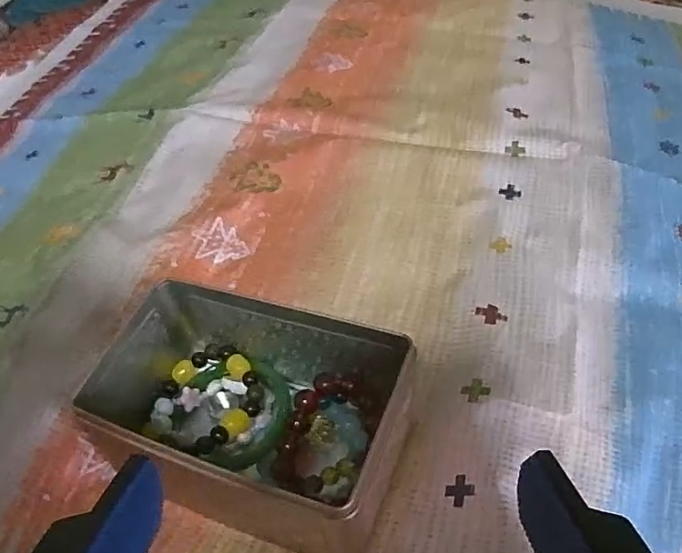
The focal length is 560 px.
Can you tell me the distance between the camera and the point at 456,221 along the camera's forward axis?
14.96 inches

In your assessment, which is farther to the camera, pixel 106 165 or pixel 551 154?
pixel 106 165

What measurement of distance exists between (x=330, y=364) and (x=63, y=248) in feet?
0.812

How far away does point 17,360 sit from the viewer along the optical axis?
0.324m

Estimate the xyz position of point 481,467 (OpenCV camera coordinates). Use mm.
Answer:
(68, 92, 256)

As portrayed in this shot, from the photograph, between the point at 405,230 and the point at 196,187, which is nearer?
the point at 405,230

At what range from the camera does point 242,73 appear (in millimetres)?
549

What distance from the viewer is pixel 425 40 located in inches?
22.28

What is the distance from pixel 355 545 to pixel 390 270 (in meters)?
0.186

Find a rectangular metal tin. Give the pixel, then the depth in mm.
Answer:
[206, 494], 224 mm

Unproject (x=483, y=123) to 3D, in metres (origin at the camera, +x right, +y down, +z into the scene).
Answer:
(0.120, -0.131, 0.453)

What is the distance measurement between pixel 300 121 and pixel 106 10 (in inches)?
20.22

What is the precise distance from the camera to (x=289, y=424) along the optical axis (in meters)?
0.279

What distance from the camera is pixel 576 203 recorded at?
1.249 ft

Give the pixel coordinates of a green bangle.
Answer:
(271, 430)

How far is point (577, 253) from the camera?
1.153 feet

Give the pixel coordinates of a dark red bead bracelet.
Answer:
(341, 392)

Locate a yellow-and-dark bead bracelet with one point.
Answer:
(215, 371)

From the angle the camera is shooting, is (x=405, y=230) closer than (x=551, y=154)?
Yes

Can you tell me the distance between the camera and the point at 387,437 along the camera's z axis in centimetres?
22.6

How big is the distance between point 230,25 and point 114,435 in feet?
1.843
